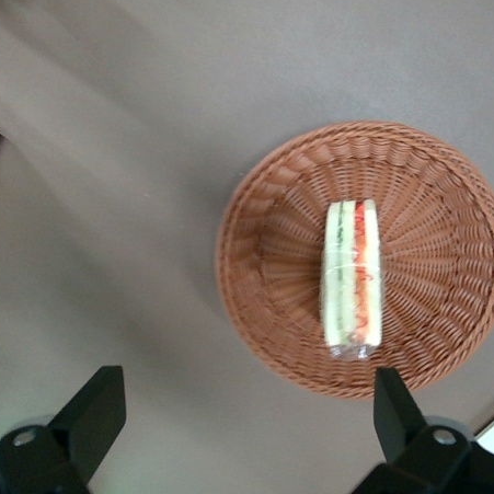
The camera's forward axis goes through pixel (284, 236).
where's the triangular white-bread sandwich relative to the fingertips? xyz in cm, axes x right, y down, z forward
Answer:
(7.3, -1.2, 22.5)
